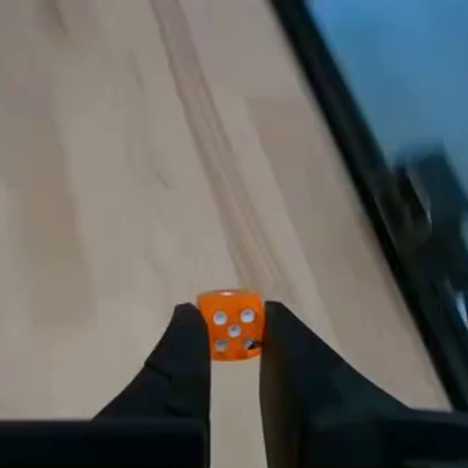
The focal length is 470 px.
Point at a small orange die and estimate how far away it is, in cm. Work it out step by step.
Location: (229, 306)
Edge pixels: (209, 327), (263, 320)
Span in pixels = √((263 − 209)² + (327 − 320)²) = 54 px
Physical span ≈ 1.1 cm
Depth = focal length × physical span / span in pixels = 470 × 1.1 / 54 = 9.6 cm
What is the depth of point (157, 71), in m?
0.363
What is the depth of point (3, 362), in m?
0.286
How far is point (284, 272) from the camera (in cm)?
29.8
